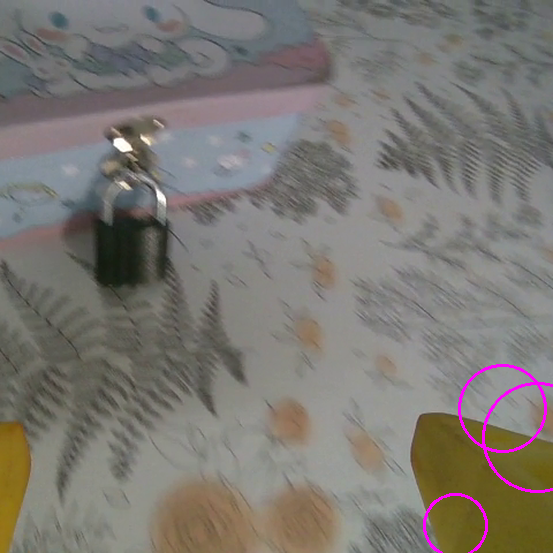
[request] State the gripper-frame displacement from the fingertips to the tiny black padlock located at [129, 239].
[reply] Left 3.6 cm, up 0.4 cm and forward 10.7 cm.
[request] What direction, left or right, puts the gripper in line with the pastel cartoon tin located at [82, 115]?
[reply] Left.
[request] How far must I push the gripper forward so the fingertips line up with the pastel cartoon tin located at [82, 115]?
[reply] Around 8.4 cm.
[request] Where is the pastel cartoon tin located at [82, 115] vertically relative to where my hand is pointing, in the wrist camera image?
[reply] Up 5.6 cm.
